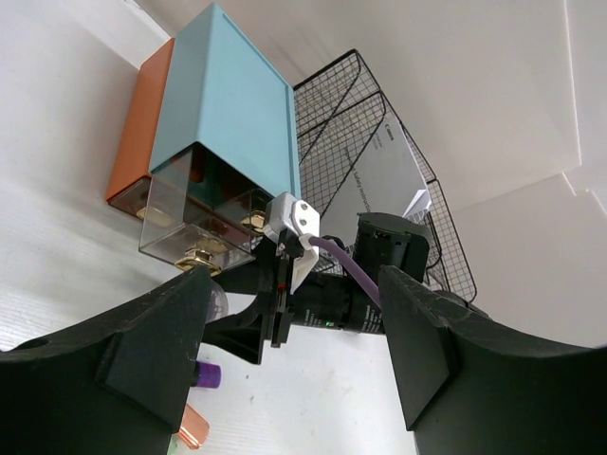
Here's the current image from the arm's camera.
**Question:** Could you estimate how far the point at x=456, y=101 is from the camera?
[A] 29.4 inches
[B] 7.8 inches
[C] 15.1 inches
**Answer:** [A] 29.4 inches

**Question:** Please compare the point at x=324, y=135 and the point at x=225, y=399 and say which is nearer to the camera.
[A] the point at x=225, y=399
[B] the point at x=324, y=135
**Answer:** [A] the point at x=225, y=399

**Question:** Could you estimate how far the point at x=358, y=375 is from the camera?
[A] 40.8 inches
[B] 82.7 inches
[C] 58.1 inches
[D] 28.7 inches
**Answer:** [D] 28.7 inches

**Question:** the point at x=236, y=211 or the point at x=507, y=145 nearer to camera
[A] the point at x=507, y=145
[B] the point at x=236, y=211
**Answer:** [B] the point at x=236, y=211

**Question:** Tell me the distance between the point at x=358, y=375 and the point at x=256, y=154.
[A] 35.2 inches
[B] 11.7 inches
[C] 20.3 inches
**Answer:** [C] 20.3 inches

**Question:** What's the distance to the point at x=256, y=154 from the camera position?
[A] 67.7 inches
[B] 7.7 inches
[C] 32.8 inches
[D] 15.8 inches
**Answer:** [D] 15.8 inches

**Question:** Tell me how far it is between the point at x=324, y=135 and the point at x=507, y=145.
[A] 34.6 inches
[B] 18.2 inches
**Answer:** [B] 18.2 inches

